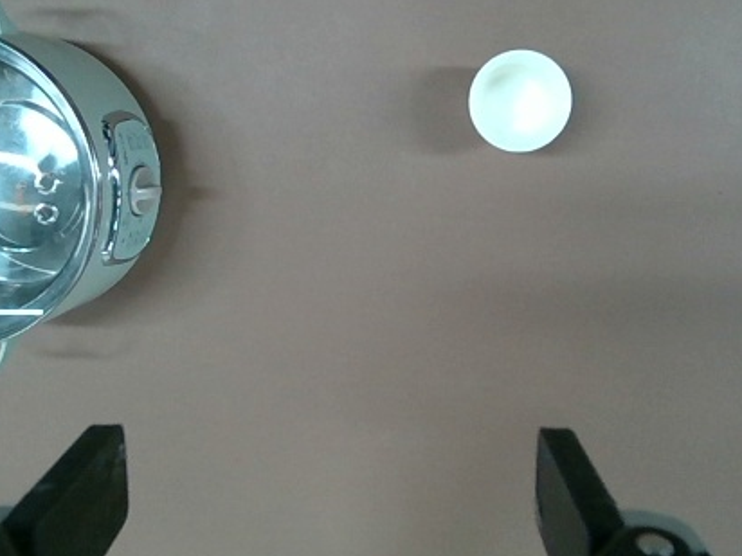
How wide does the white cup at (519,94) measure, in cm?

7.8

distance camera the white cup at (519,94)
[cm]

55.0

